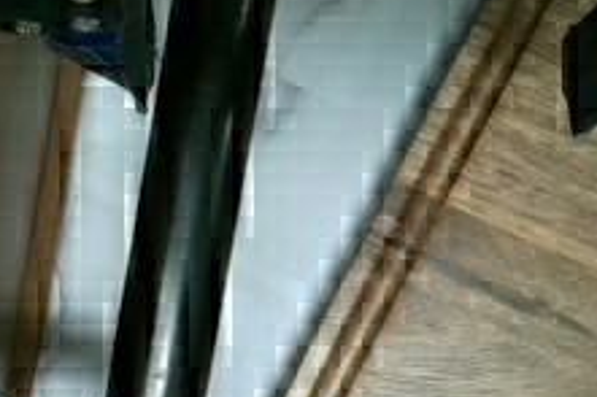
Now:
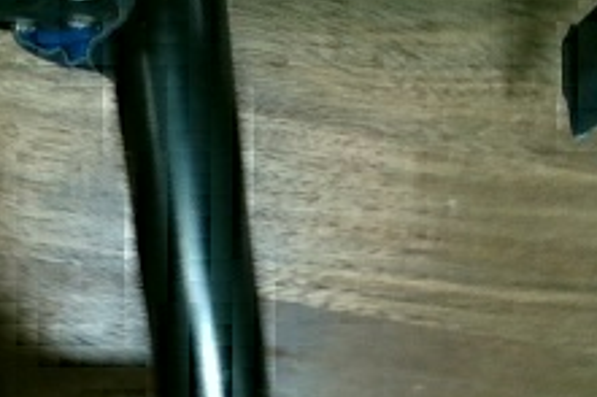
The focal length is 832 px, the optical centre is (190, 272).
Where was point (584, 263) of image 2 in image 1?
out of view
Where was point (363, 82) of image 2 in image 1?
out of view
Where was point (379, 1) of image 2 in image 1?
out of view
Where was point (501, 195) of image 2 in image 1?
out of view
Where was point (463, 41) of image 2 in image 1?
out of view
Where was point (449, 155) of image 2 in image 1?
out of view
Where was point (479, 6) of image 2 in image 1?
out of view
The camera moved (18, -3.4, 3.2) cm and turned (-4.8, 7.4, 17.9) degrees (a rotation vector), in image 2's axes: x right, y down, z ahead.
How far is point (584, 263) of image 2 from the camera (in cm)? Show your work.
In image 1: out of view, so can't triangulate
Depth by eye ≈ 21.2 cm
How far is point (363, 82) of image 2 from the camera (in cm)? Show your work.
In image 1: out of view, so can't triangulate
Depth by eye ≈ 20.4 cm
